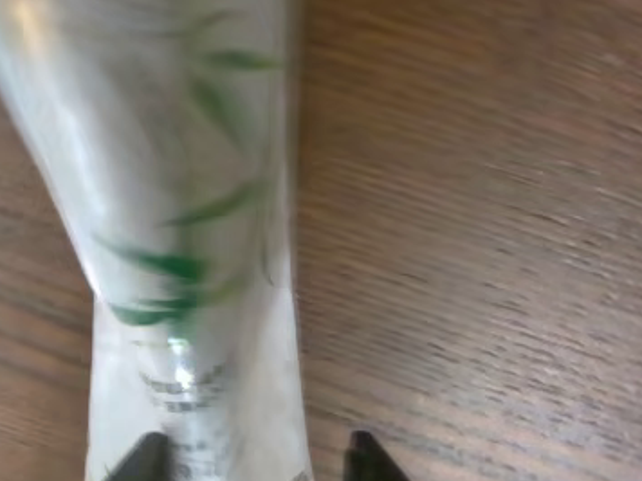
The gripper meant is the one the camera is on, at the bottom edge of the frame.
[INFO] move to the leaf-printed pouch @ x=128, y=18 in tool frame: 20 millimeters left / 66 millimeters up / 31 millimeters forward
